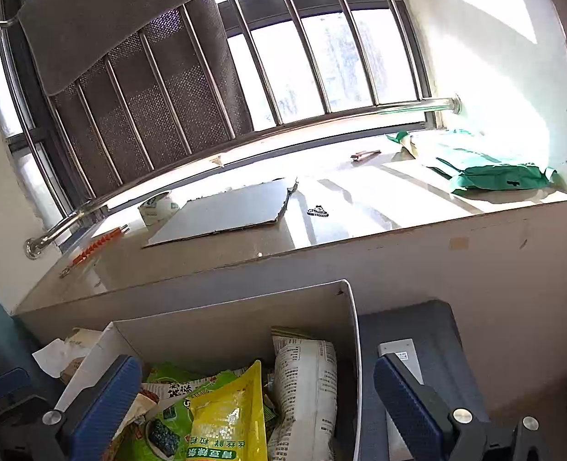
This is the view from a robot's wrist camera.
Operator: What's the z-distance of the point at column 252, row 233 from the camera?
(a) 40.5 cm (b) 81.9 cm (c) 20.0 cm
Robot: a
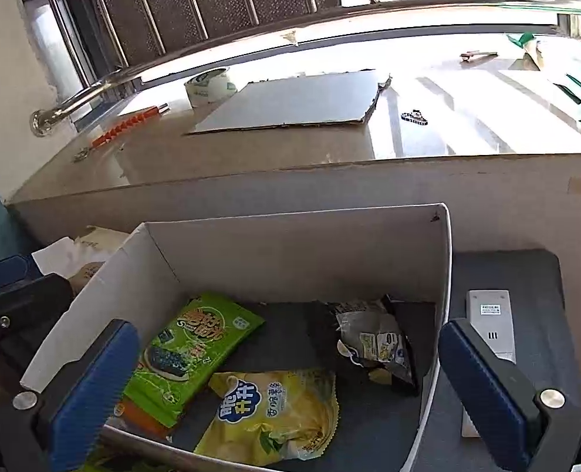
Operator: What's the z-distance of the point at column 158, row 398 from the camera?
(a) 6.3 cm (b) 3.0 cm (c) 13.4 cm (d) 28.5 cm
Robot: d
